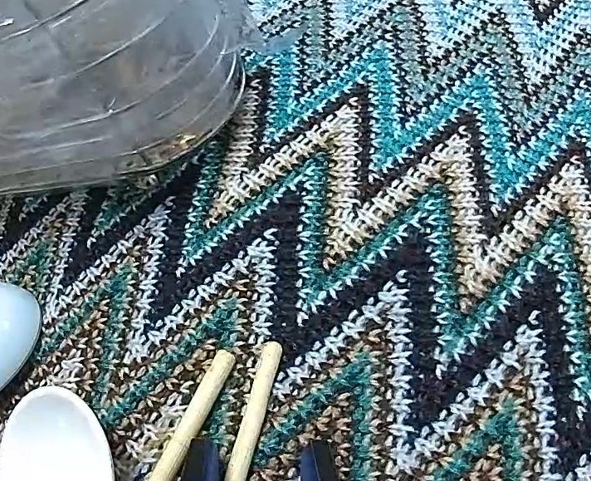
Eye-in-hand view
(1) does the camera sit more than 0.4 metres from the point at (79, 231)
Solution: No
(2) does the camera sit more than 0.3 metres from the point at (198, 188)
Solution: No
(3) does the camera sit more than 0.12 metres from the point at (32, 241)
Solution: Yes
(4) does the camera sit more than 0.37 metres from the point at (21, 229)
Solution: No
